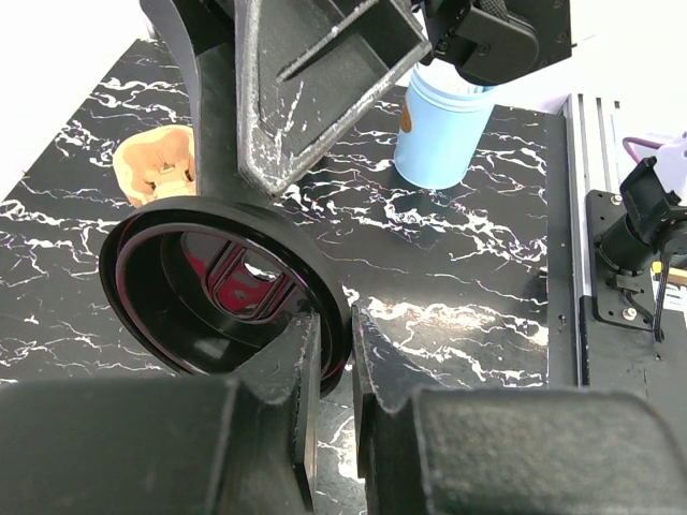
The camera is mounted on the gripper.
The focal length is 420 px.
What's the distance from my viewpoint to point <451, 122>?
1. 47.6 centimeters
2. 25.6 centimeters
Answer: 1. 47.6 centimeters
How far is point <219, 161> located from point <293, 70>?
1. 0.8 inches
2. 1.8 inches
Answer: 2. 1.8 inches
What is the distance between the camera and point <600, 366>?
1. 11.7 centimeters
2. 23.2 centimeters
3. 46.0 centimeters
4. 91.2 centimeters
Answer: 3. 46.0 centimeters
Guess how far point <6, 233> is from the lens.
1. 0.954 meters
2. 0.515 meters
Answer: 2. 0.515 meters
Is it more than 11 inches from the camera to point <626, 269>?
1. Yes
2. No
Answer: 1. Yes
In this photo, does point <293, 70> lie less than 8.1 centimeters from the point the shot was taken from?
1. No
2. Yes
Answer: 1. No
